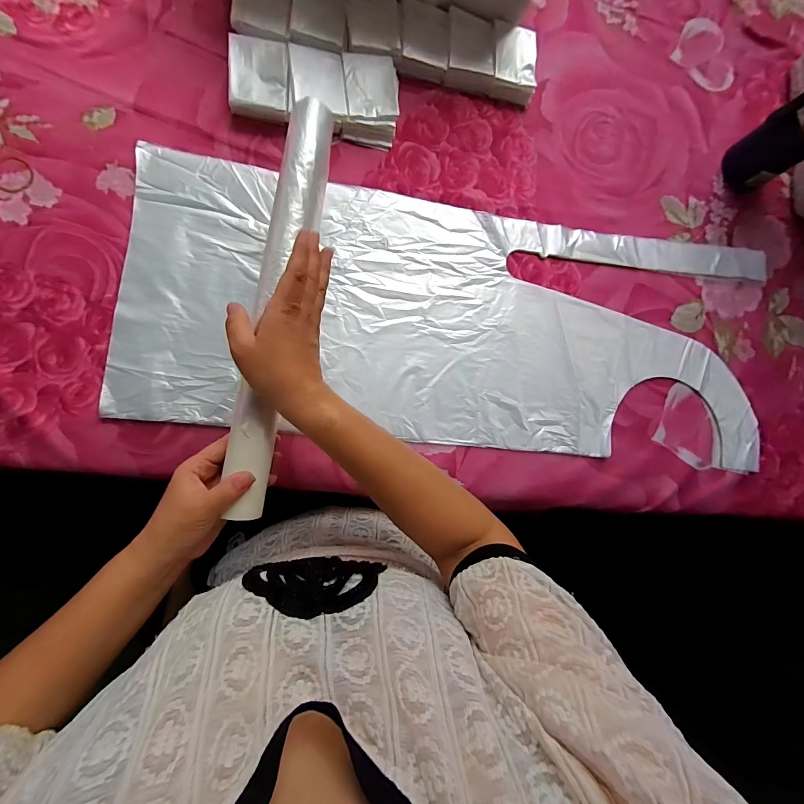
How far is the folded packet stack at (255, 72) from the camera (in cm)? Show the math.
Opposite edges: (257, 37), (257, 119)
Physical span ≈ 9.9 cm
Apparent span = 119 - 37 = 82 px
Focal length ≈ 360 px
Depth = focal length * physical span / apparent span = 360 * 9.9 / 82 = 43.5 cm
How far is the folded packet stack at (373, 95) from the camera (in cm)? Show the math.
Opposite edges: (371, 54), (370, 147)
Physical span ≈ 11.8 cm
Apparent span = sqrt((371 - 370)^2 + (147 - 54)^2) = 93 px
Depth = focal length * physical span / apparent span = 360 * 11.8 / 93 = 45.7 cm
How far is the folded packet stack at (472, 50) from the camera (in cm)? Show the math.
Opposite edges: (473, 15), (468, 92)
Physical span ≈ 10.6 cm
Apparent span = sqrt((473 - 468)^2 + (92 - 15)^2) = 77 px
Depth = focal length * physical span / apparent span = 360 * 10.6 / 77 = 49.6 cm
